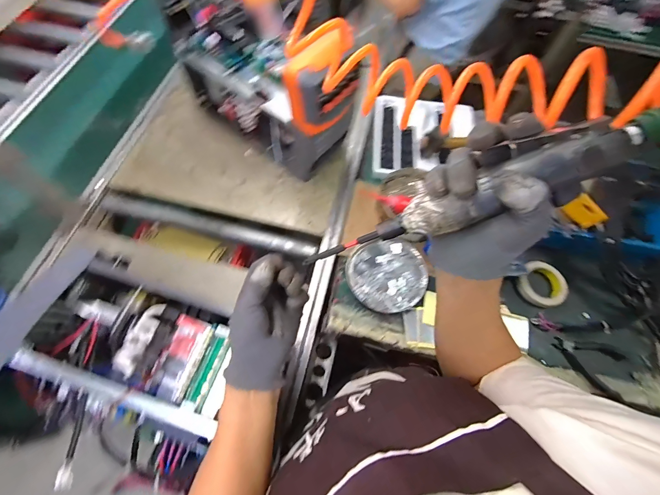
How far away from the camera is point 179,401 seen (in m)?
0.473

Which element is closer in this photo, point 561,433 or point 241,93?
point 561,433

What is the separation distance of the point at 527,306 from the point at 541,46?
154.6 centimetres

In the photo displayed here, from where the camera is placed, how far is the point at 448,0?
925 mm

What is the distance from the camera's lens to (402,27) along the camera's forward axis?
105.2 cm

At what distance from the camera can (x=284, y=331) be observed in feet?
1.140

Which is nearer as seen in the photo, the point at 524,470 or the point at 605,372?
the point at 524,470

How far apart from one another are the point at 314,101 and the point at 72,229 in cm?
67.5

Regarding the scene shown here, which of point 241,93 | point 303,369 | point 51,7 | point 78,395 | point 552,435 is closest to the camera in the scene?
point 552,435

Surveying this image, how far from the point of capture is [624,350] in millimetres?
743

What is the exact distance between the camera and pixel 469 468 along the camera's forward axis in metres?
0.205

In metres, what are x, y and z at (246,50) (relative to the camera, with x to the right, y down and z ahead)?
(-0.196, -0.464, 0.735)

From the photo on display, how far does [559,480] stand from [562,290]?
28.89 inches

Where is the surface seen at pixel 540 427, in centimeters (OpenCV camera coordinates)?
(15.2, 13.0, 22.6)

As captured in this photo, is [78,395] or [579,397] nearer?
[579,397]

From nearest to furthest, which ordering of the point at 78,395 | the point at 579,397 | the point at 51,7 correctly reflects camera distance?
the point at 579,397 → the point at 78,395 → the point at 51,7

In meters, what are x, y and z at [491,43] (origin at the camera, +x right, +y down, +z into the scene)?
(0.854, -1.083, 1.656)

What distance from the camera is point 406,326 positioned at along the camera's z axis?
0.718m

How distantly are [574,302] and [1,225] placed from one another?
4.869 ft

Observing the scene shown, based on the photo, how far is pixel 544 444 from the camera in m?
0.215

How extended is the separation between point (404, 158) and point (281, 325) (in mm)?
725

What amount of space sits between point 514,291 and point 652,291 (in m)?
0.349

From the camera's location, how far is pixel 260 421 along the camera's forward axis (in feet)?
1.051
